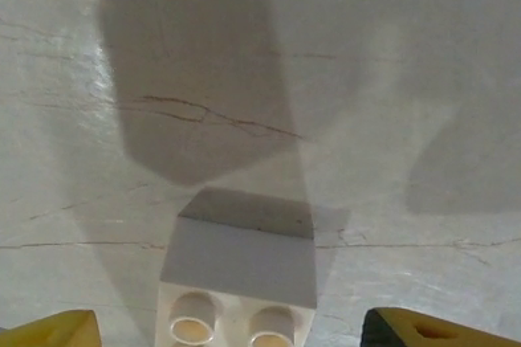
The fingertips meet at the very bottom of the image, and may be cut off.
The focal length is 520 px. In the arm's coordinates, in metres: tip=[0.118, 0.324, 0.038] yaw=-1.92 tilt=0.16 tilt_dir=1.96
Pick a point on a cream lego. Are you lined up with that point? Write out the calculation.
Cream lego: at (232, 345)
Where the gripper would land: (238, 280)
Gap right in the picture ~ -0.001 m
Gap up in the picture ~ -0.016 m
Picture right, in the arm's axes = (cos(yaw), sin(yaw)) = (cos(-1.92), sin(-1.92)) = (-0.342, -0.940)
Picture up, in the arm's axes = (-sin(yaw), cos(yaw)) = (0.940, -0.342)
Move = gap right * picture right + gap up * picture up = -0.001 * (-0.342, -0.940) + (-0.016) * (0.940, -0.342) = (-0.015, 0.006) m
Target = tip + move = (0.118, 0.324) + (-0.015, 0.006) = (0.103, 0.330) m
Length of the move = sqrt((-0.015)**2 + 0.006**2) = 0.016 m
Lined up (within 0.02 m)? 0.016 < 0.02, so yes
